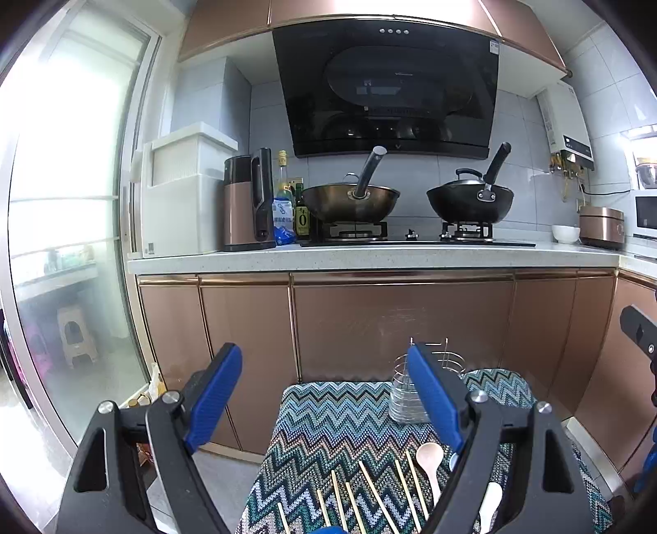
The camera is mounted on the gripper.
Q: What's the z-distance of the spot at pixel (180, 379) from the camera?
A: 27.8 inches
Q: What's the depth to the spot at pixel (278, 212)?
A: 30.9 inches
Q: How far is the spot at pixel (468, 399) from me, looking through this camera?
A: 2.8 inches
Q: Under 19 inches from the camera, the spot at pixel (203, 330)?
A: No
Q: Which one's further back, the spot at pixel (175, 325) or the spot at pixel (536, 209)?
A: The spot at pixel (536, 209)
